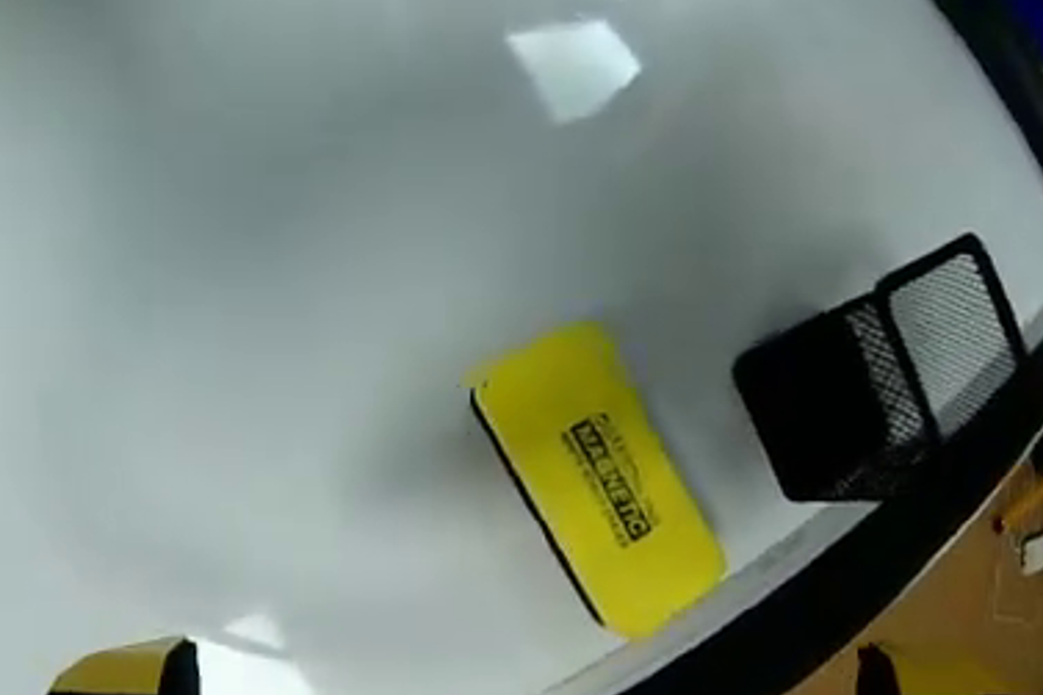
- the yellow eraser at (560, 408) length: 109 mm
- the yellow eraser at (560, 408) depth: 201 mm
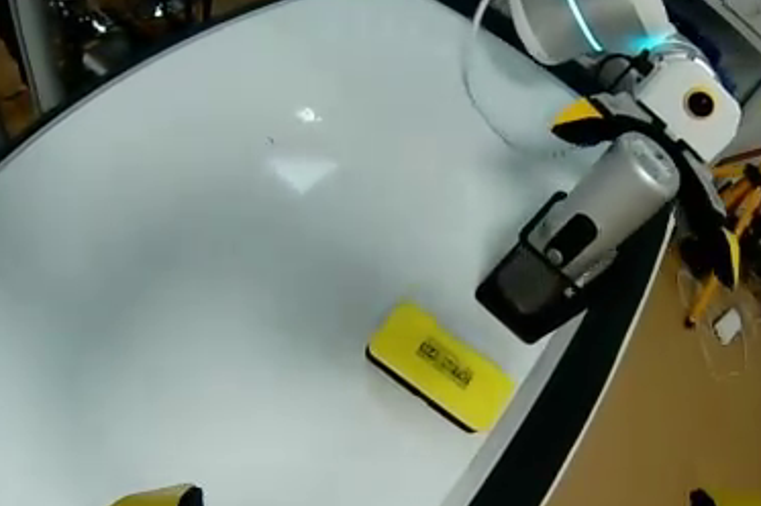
- the yellow eraser at (462, 382) depth: 317 mm
